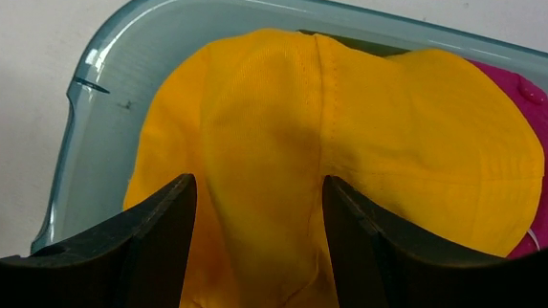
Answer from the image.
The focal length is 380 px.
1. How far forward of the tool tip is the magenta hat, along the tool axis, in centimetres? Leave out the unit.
4.7
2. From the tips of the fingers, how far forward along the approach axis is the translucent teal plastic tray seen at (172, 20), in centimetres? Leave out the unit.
10.8
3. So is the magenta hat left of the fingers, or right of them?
right
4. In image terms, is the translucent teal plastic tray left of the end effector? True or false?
True
